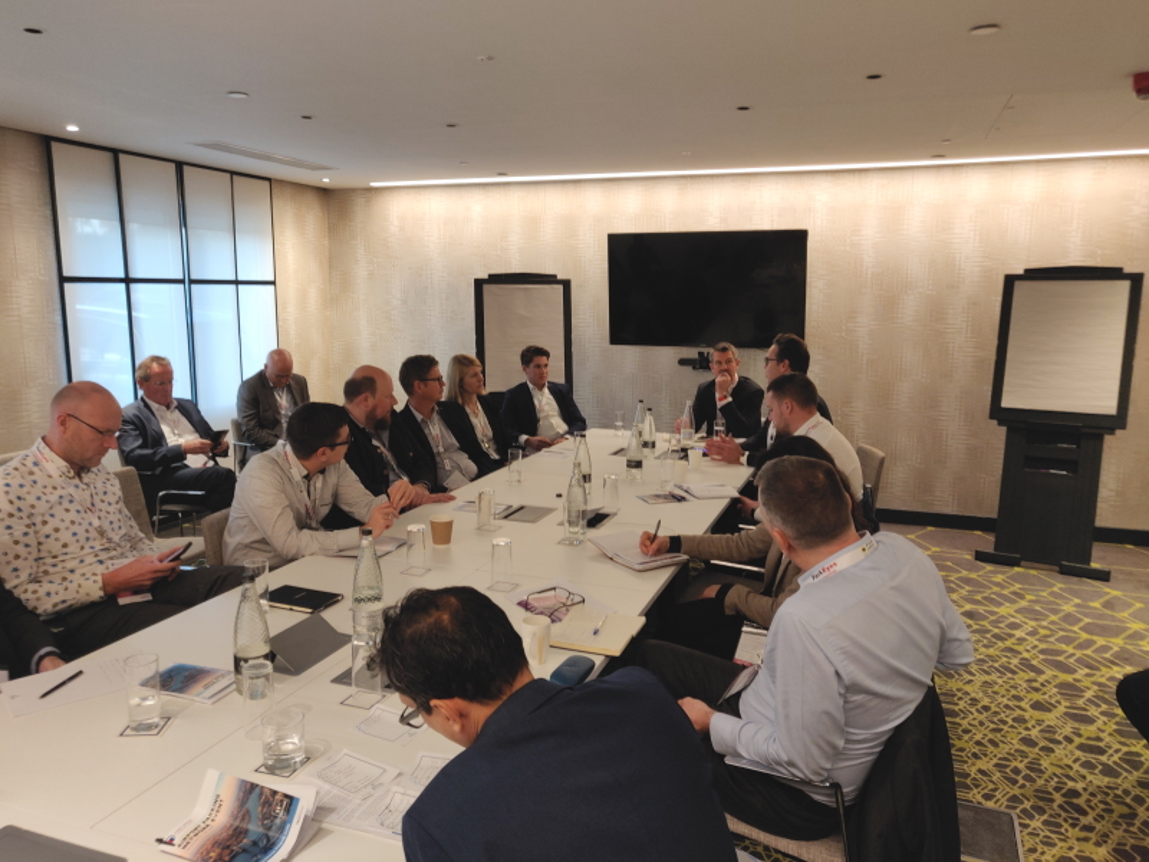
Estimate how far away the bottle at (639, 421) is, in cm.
514.7
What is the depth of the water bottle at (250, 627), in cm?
192.7
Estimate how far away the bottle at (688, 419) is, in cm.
522.6
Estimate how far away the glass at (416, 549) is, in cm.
275.5
